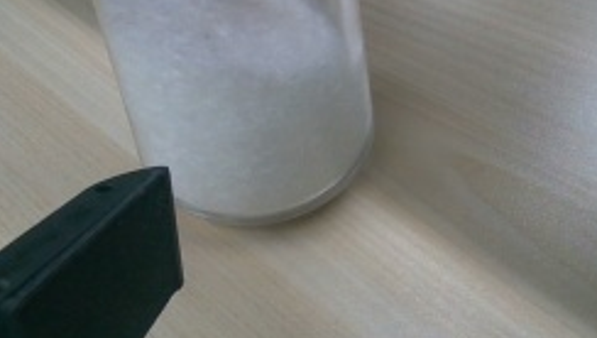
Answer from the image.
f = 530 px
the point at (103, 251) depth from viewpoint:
76 mm
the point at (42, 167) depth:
209 mm
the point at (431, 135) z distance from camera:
200 mm
